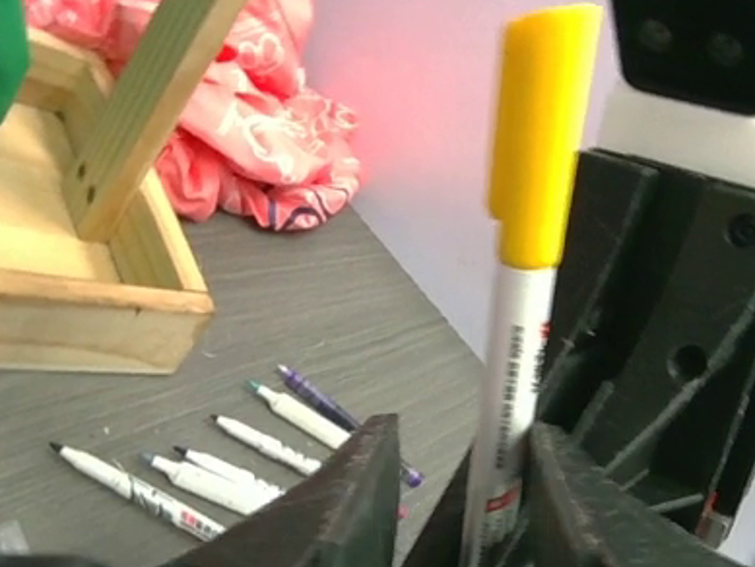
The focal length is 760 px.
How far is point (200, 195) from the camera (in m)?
0.513
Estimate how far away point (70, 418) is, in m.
0.366
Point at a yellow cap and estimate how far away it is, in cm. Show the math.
Location: (546, 45)
Edges: (515, 266), (555, 8)
Size in the image = sqrt((555 - 515)^2 + (266 - 8)^2) = 261 px
Physical size ≈ 4.0 cm
Distance = focal length * physical size / size in the image = 760 * 4.0 / 261 = 11.6 cm
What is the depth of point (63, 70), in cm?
48.6
